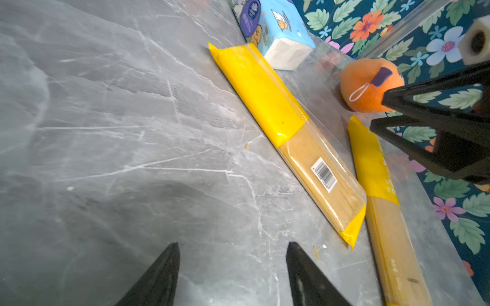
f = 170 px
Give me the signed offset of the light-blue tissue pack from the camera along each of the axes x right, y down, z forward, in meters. (0.055, -0.173, 0.247)
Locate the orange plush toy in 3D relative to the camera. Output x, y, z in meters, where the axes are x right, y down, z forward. (0.259, -0.142, 0.327)
